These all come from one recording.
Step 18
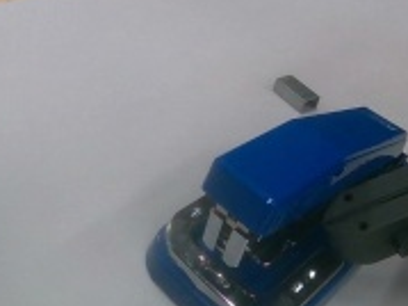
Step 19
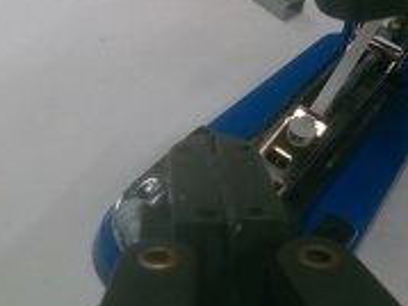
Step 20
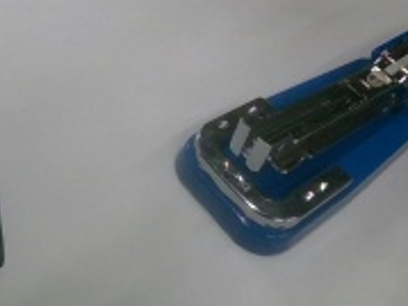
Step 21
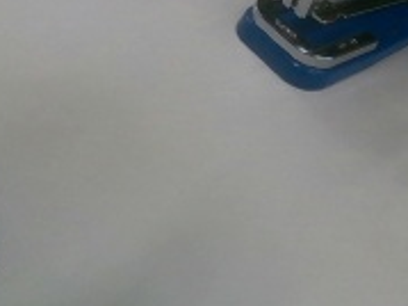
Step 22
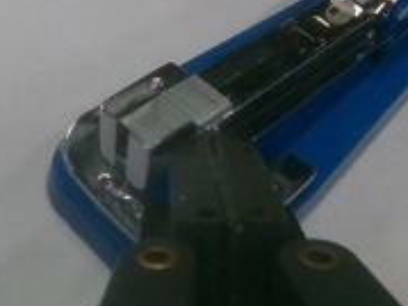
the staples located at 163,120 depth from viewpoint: 9.0 centimeters
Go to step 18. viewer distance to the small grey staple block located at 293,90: 27.8 centimeters
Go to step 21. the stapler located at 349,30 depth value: 25.2 centimeters
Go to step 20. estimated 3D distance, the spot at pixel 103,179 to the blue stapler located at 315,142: 8.3 centimeters
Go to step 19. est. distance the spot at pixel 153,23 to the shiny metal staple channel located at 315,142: 9.8 centimeters
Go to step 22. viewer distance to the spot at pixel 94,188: 11.4 centimeters
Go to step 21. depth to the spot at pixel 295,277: 17.4 centimeters
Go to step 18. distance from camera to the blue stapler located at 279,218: 13.8 centimeters
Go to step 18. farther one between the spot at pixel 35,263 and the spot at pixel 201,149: the spot at pixel 201,149
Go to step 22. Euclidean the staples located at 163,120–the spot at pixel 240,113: 2.3 centimeters
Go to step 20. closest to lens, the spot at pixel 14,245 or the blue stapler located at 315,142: the spot at pixel 14,245
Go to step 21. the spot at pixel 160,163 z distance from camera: 19.2 centimeters
